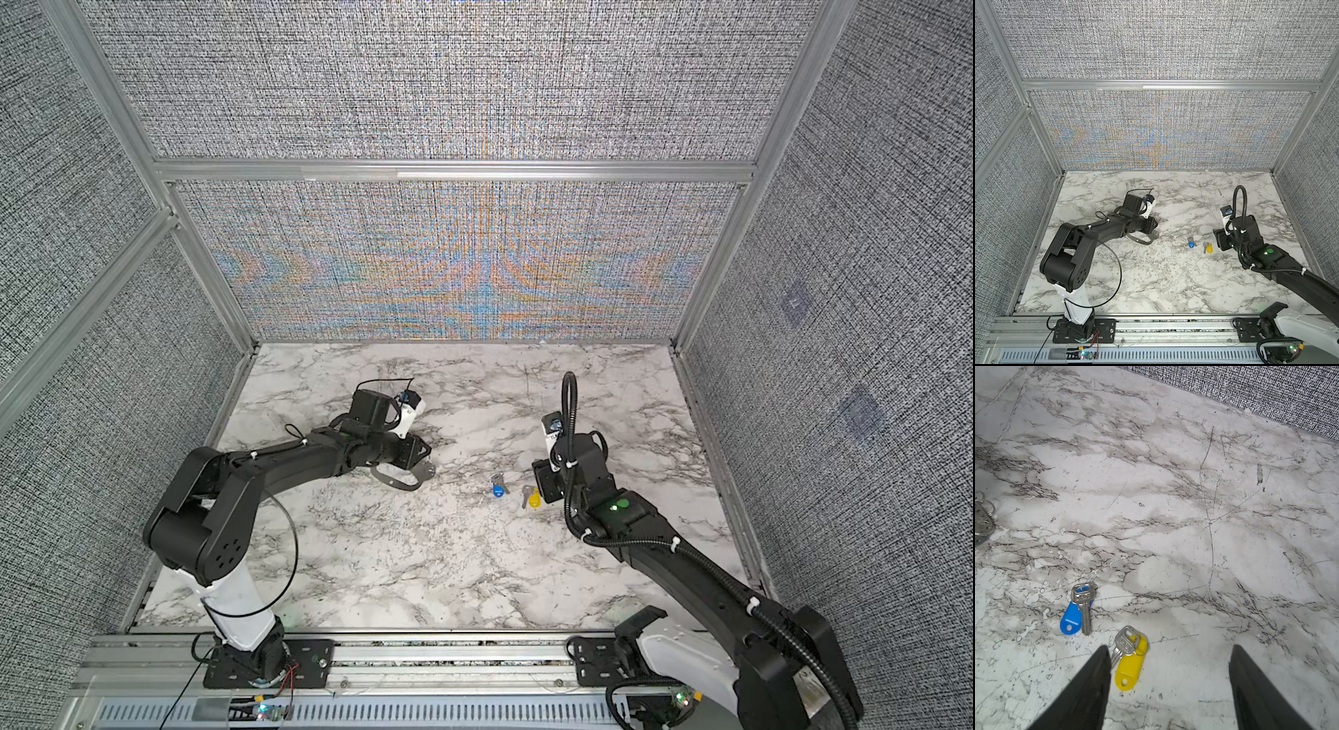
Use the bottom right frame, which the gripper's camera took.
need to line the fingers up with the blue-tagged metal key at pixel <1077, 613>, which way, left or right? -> To grasp the blue-tagged metal key at pixel <1077, 613>, the jaws have to slide left.
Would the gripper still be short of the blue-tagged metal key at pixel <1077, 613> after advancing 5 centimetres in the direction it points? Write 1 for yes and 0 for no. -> 1
